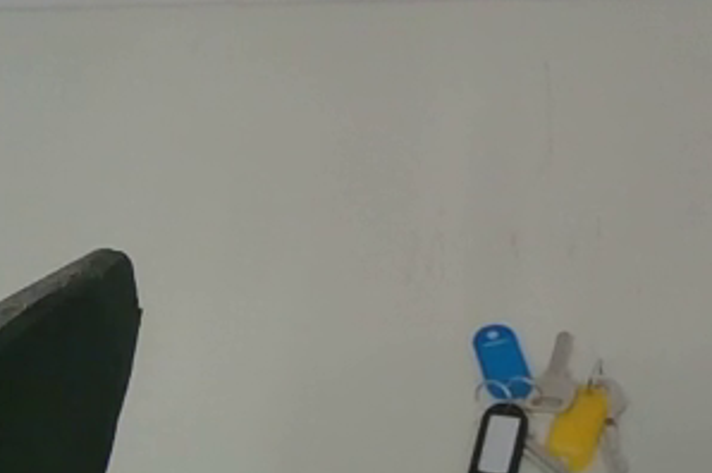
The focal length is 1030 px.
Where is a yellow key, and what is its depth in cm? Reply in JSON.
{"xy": [574, 431], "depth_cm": 47.4}
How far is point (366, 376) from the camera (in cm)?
51.1
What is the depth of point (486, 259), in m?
0.568
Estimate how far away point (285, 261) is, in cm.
57.4
